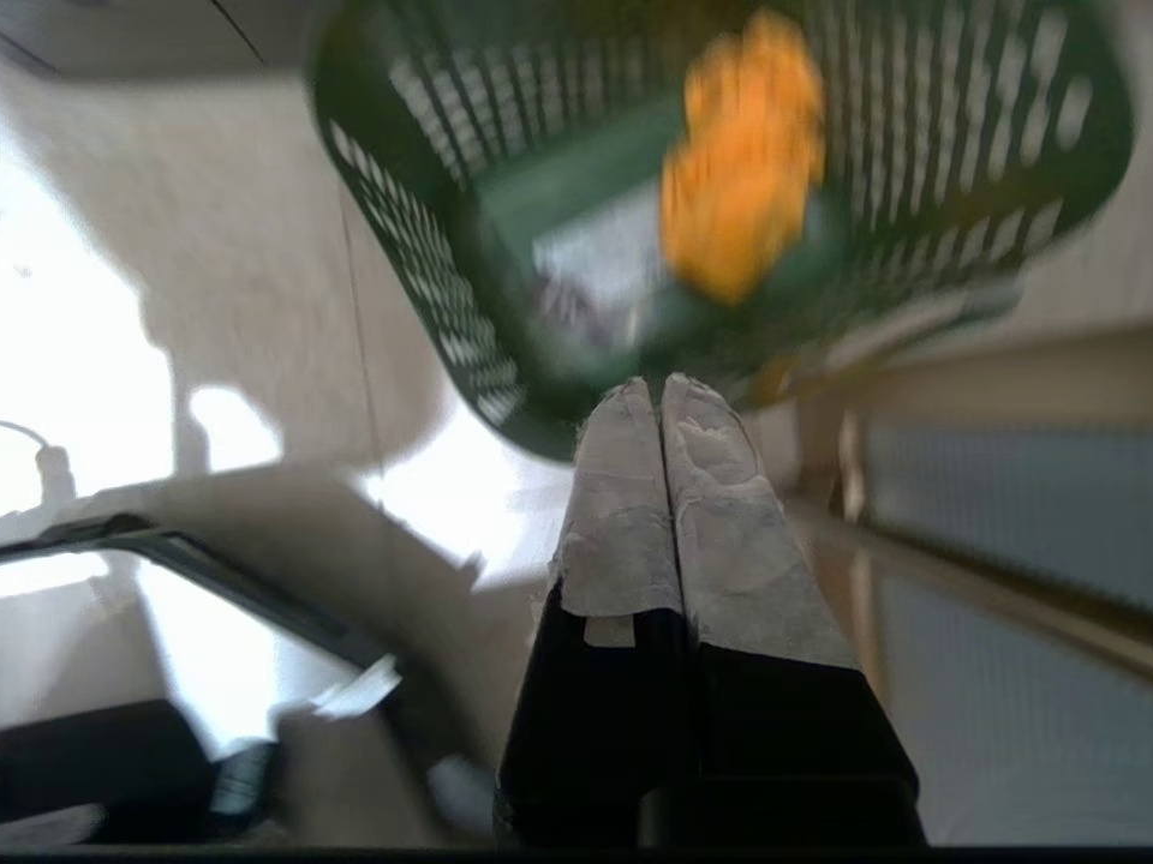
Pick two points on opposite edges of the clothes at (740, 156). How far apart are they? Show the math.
Physical size: about 12.0 cm
Edges: (678, 140), (820, 177)
Size in pixels = sqrt((820 - 678)^2 + (177 - 140)^2) = 147 px
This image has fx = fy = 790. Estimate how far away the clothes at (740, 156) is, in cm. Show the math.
Depth = focal length * physical size / size in pixels = 790 * 12.0 / 147 = 64.5 cm
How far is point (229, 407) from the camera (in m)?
0.67
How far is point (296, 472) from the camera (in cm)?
67.4
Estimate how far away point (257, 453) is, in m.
0.67
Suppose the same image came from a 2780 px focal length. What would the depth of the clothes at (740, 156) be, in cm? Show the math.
Depth = focal length * physical size / size in pixels = 2780 * 12.0 / 147 = 226.9 cm
